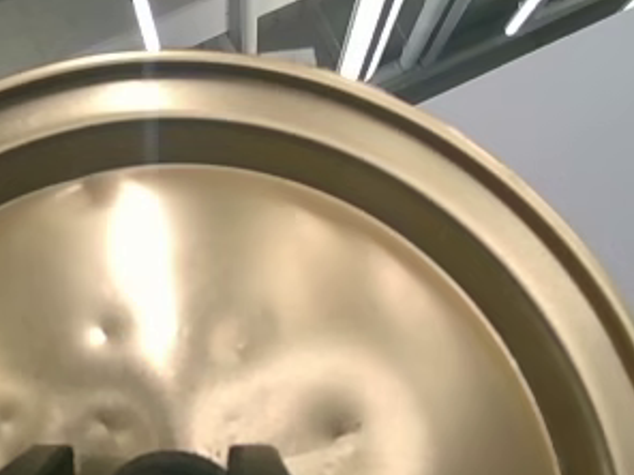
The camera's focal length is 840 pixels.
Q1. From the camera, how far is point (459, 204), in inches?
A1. About 5.6 in.

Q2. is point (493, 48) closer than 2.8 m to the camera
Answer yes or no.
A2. No.

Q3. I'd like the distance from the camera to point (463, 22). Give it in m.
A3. The camera is 4.568 m from point (463, 22).

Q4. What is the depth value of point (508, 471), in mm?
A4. Its depth is about 138 mm.

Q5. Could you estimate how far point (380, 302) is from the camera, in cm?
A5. Around 14.4 cm.

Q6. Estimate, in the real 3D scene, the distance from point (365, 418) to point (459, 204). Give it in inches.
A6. About 1.5 in apart.

